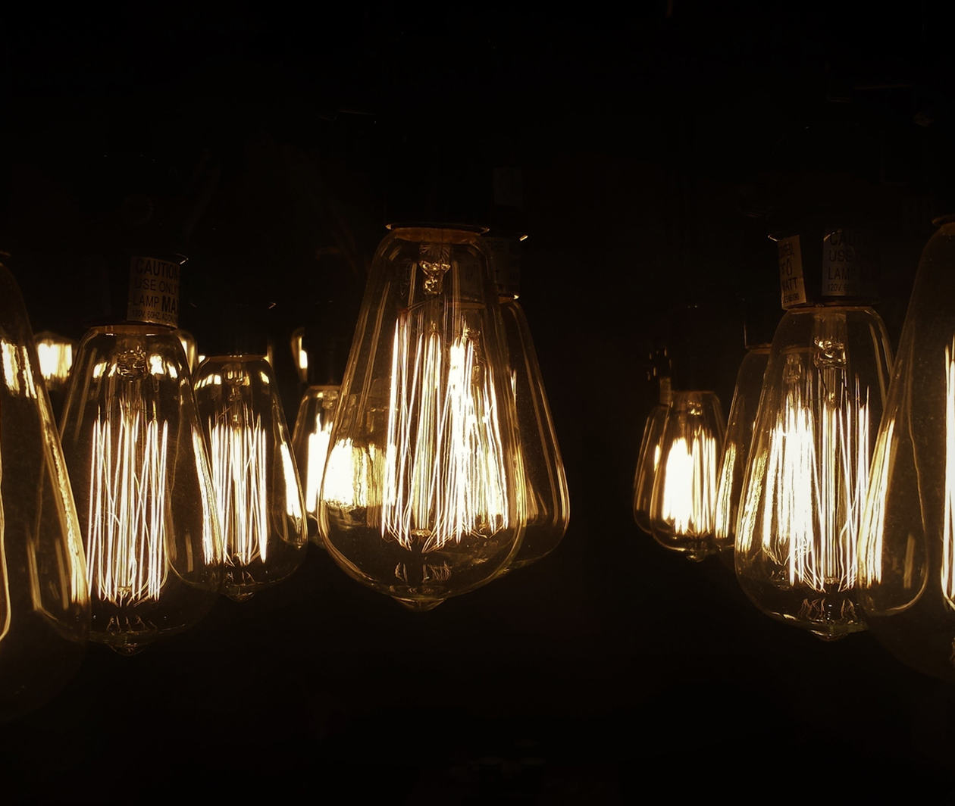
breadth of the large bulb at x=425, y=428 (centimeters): 5.6
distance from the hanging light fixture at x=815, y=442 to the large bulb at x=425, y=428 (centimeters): 14.1
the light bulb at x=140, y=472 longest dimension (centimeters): 13.1
